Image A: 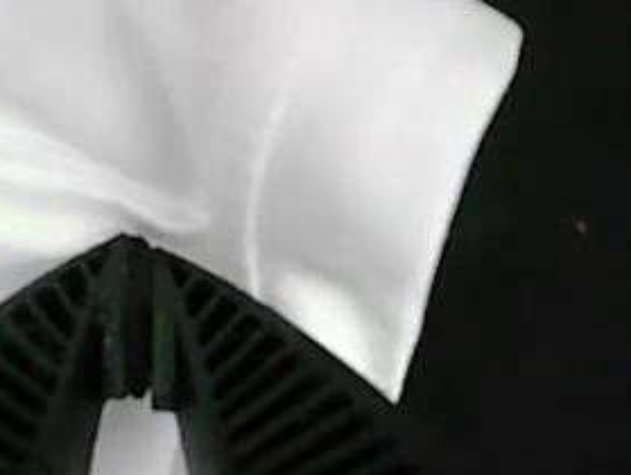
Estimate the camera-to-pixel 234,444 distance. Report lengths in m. Its depth is about 0.098 m.
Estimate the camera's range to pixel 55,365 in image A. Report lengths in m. It's about 0.105 m away.
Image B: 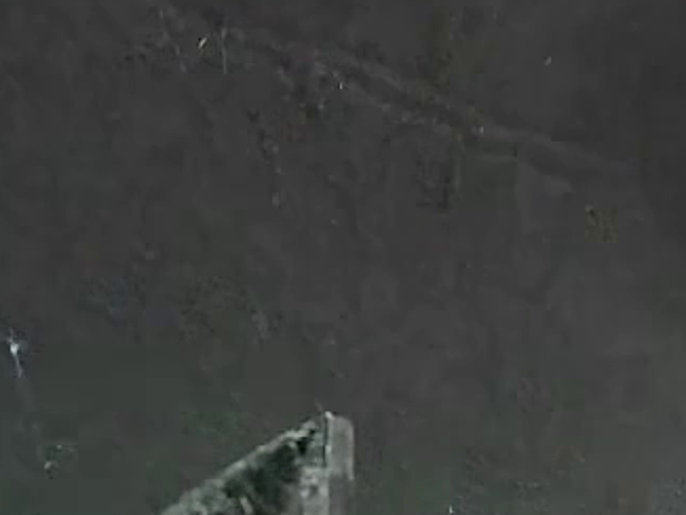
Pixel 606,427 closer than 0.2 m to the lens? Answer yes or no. no
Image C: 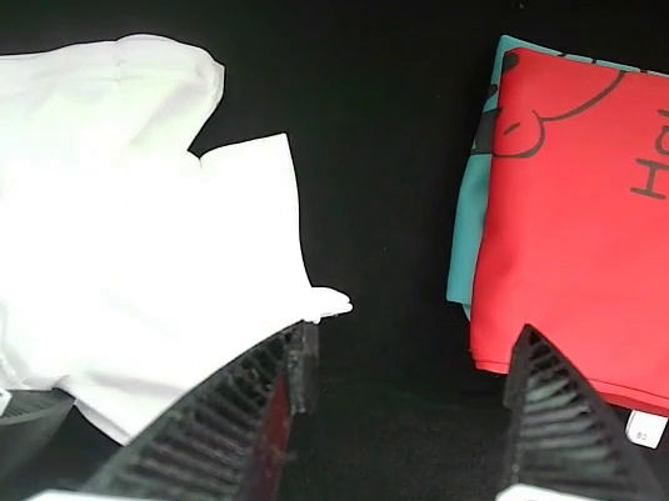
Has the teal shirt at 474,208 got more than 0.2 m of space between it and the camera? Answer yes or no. yes
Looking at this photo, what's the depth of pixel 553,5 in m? Approximately 0.281 m.
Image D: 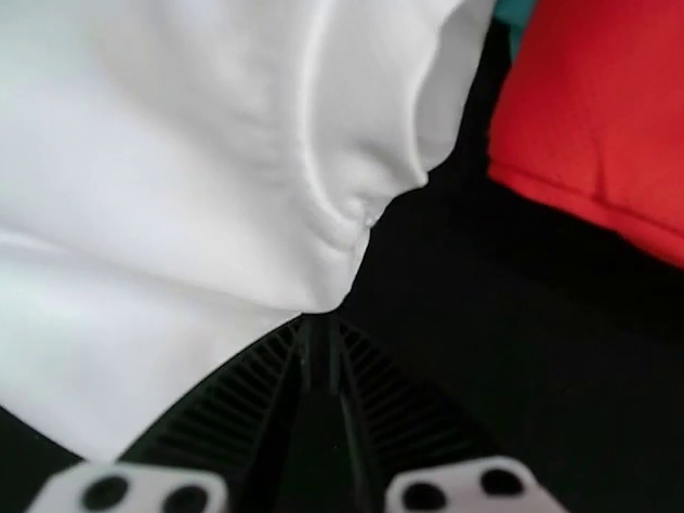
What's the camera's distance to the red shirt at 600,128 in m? I'd say 0.087 m.
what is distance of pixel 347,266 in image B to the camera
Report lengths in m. The depth is 0.275 m.
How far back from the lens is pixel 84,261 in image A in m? The depth is 0.123 m.
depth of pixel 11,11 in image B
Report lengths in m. Around 0.278 m.
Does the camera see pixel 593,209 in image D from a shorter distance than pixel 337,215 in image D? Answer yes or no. yes
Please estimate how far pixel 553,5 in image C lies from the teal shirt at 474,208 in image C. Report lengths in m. I'd say 0.112 m.
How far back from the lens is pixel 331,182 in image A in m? It's roughly 0.128 m from the lens.
